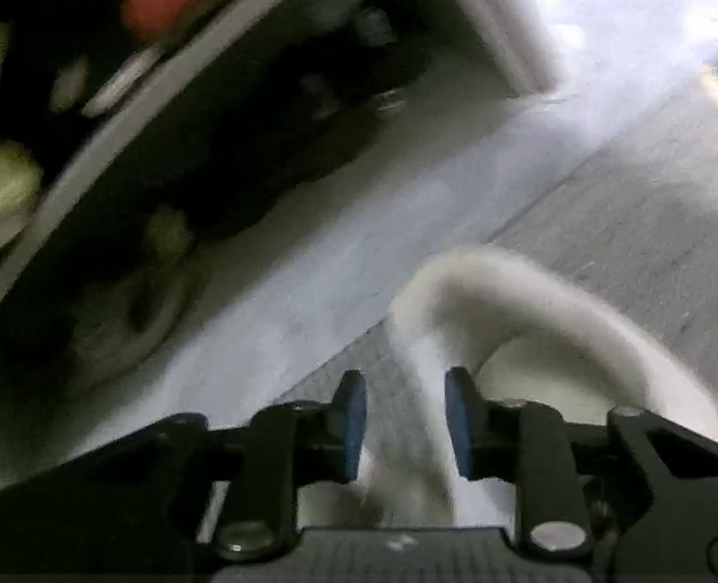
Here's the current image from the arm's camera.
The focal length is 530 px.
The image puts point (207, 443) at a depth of 8.6 centimetres.
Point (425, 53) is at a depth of 48.1 centimetres.
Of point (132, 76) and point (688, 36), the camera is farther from point (132, 76).
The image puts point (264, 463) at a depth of 7.7 centimetres.
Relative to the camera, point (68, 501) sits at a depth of 6.1 centimetres.
